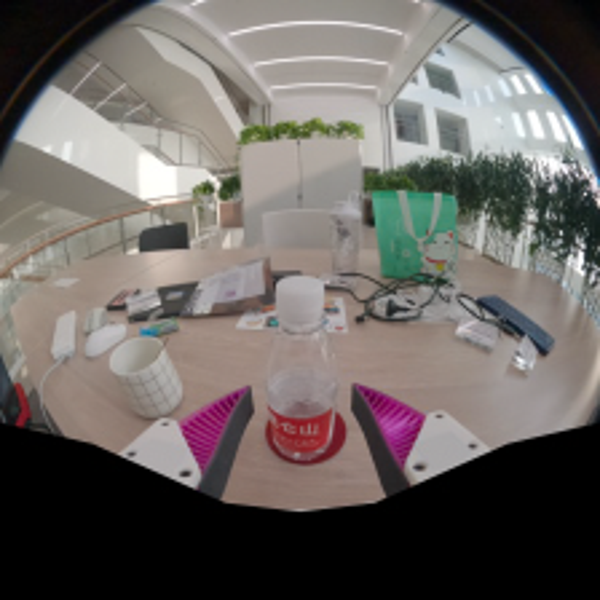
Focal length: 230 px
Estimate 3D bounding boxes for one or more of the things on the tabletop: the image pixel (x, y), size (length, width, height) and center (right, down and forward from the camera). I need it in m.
clear water bottle: [301, 362], [0.040, 0.039, 0.180], [0.002, 0.080, 0.161] m

